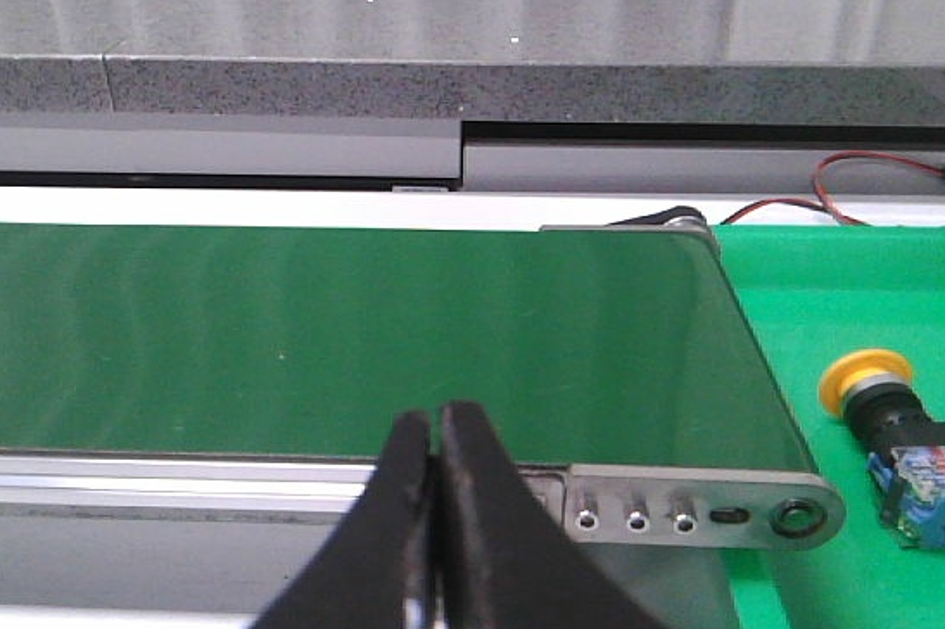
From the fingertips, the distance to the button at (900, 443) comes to 0.274 m.
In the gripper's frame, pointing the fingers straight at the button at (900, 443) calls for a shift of 0.173 m to the right and 0.114 m down.
